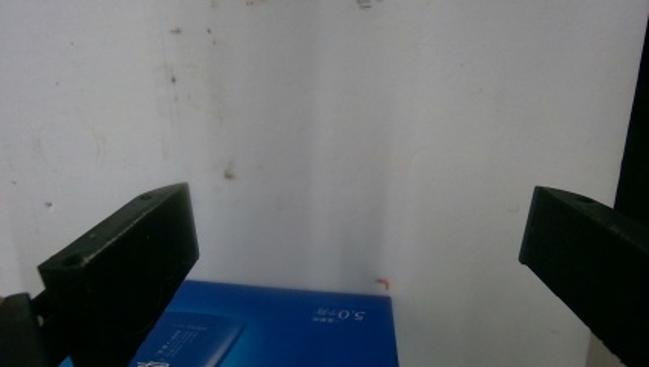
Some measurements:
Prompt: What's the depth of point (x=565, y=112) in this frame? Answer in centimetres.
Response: 20.5 cm.

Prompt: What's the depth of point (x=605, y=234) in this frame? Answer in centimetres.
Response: 6.9 cm.

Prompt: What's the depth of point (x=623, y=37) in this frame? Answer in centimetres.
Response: 19.4 cm.

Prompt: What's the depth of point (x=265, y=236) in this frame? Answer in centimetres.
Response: 24.6 cm.

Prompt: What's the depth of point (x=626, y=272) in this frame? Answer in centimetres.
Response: 6.5 cm.

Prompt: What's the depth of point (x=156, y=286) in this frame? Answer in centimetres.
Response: 7.7 cm.

